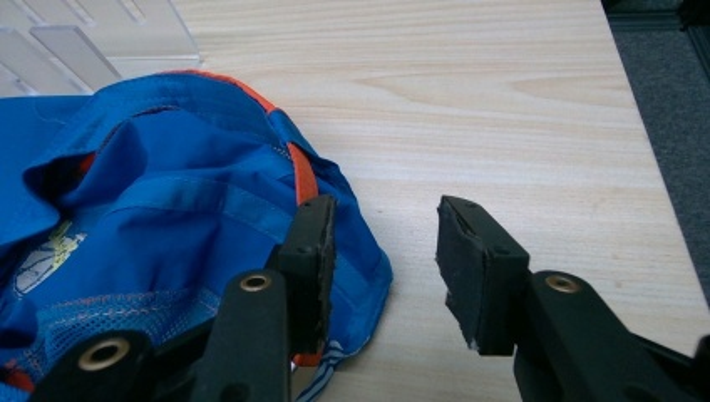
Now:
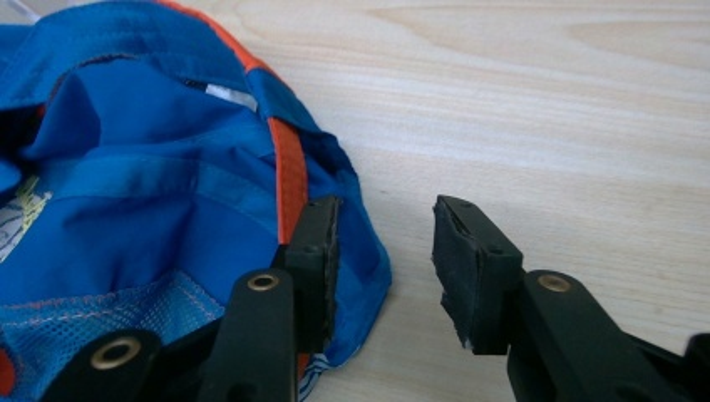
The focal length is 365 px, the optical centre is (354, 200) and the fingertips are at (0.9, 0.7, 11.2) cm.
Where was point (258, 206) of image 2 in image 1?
[274, 224]
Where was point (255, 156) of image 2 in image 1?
[274, 178]
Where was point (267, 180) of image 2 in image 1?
[283, 197]
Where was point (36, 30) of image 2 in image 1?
[93, 98]
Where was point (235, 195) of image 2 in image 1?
[255, 214]
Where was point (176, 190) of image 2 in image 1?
[207, 208]
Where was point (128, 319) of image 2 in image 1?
[160, 320]
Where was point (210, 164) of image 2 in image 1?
[236, 187]
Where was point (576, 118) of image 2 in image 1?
[527, 145]
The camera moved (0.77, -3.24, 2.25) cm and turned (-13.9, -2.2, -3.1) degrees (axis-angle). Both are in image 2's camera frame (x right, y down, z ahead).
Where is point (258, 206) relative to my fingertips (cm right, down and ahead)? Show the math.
Same point in image 1: (274, 224)
Lens distortion: small
Corrected for the turn = (274, 224) rotated by (13.9, 2.2, 3.1) degrees = (289, 131)
Disparity in y = 131 - 206 = -75 px
Pixels from centre = 131 - 200 = -69 px
Depth = (focal length × move down - pixels from centre × move ahead) / disparity = (365 × (-3.24) - (-69) × 2.25) / (-75) = (-1182.6 - (-155.25)) / (-75) = -1027.35 / (-75) = 13.7 cm
Right of the camera = (x - centre x) × depth / focal length = (258 - 354) × 13.7 / 365 = -3.6 cm
Down from the camera = (y - centre y) × depth / focal length = (206 - 200) × 13.7 / 365 = 0.2 cm
From the fingertips = (right, down, depth) - fingertips = (-3.6, 0.2, 13.7) - (0.9, 0.7, 11.2) = (-4.5, -0.5, 2.5) cm
Would the fingertips close on that exact spot? no
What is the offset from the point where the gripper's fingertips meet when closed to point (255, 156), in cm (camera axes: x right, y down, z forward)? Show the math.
Same point in image 1: (274, 178)
Lens distortion: small
Corrected for the turn = (274, 178) rotated by (13.9, 2.2, 3.1) degrees = (289, 82)
Disparity in y = 82 - 156 = -74 px
Pixels from centre = 82 - 200 = -118 px
Depth = (focal length × move down - pixels from centre × move ahead) / disparity = (365 × (-3.24) - (-118) × 2.25) / (-74) = (-1182.6 - (-265.5)) / (-74) = -917.1 / (-74) = 12.4 cm
Right of the camera = (x - centre x) × depth / focal length = (255 - 354) × 12.4 / 365 = -3.4 cm
Down from the camera = (y - centre y) × depth / focal length = (156 - 200) × 12.4 / 365 = -1.5 cm
From the fingertips = (right, down, depth) - fingertips = (-3.4, -1.5, 12.4) - (0.9, 0.7, 11.2) = (-4.3, -2.2, 1.2) cm
Would the fingertips close on that exact spot? no
